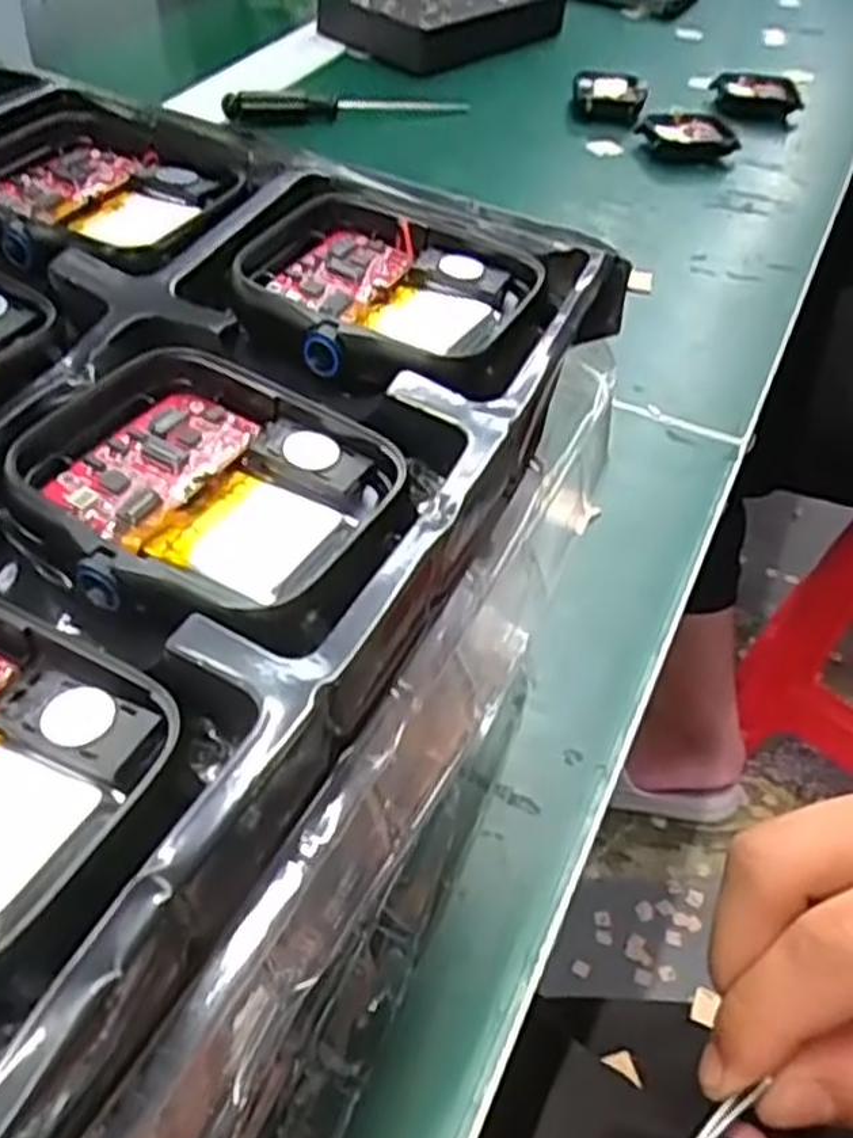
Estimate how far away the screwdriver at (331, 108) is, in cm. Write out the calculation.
Opposite edges: (221, 108), (469, 108)
Actual span across the line of sight ≈ 13.1 cm
Span in the image = 469 - 221 = 248 px
Focal length ≈ 940 px
Distance from the camera = focal length * actual span / span in the image = 940 * 13.1 / 248 = 49.7 cm
